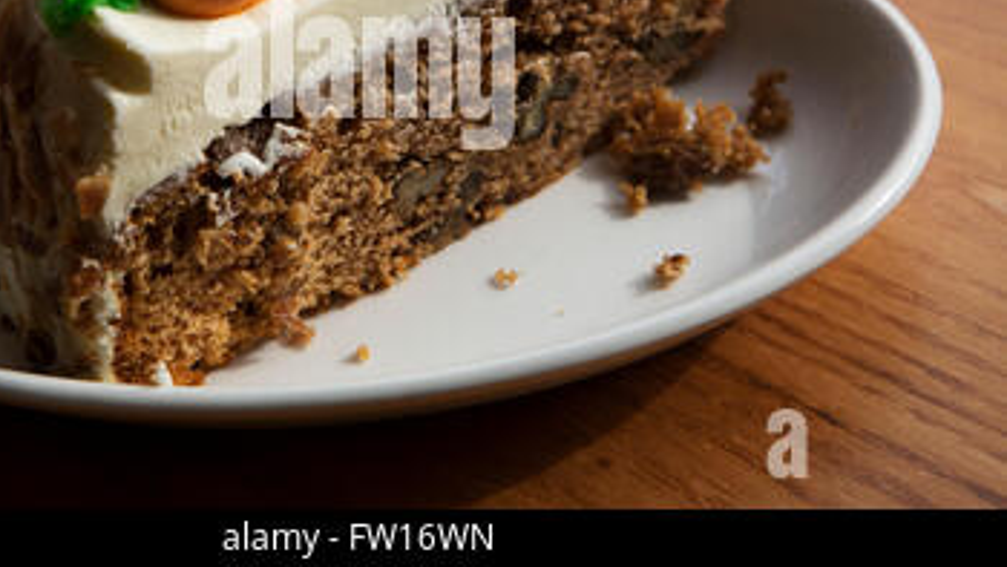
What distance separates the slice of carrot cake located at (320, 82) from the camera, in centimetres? 30.5
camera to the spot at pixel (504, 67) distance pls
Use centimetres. 33.5
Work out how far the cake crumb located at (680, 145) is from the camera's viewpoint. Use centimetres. 34.2
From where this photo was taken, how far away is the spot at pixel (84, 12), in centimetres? 28.5
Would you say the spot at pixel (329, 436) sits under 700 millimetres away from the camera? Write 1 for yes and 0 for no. 1
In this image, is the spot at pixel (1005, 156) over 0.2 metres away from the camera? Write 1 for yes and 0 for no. 1
